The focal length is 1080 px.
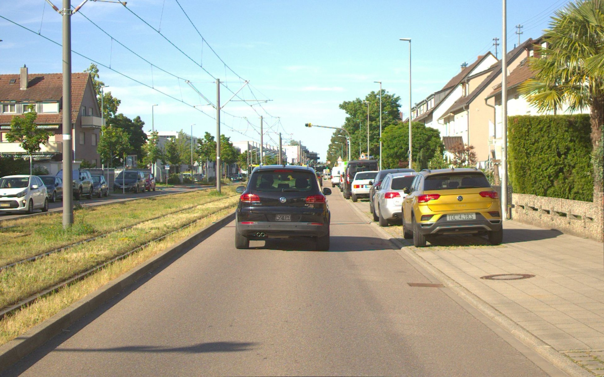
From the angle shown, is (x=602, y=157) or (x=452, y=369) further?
(x=602, y=157)

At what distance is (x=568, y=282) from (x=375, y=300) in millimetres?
2981

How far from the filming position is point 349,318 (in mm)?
11438

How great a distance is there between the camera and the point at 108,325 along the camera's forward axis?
1050cm

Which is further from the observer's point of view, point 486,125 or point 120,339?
point 486,125

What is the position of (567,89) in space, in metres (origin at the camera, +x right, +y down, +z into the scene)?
(6.64, -2.35, 26.83)

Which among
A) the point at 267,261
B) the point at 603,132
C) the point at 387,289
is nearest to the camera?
the point at 387,289

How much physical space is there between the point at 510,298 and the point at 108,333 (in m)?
5.20

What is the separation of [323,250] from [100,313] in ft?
32.8

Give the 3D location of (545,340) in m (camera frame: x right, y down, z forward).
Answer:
(2.26, 1.43, 9.93)

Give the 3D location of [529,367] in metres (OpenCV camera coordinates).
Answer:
(1.83, 1.45, 8.59)

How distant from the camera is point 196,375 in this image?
8063 millimetres

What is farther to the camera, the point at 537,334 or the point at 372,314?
the point at 372,314

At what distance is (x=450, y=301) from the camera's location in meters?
13.1

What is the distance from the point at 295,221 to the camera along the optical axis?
65.9 ft

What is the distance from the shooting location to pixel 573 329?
10.4 m

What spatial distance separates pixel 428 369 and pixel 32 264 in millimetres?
9808

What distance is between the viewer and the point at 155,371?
8.15 meters

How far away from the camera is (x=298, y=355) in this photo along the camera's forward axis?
9.03 metres

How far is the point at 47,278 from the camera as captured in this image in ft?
48.6

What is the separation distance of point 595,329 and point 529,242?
37.6 ft

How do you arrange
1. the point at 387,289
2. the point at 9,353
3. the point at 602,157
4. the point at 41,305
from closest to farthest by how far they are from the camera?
the point at 9,353, the point at 41,305, the point at 387,289, the point at 602,157

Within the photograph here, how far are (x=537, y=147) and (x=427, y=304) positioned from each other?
16.7 meters
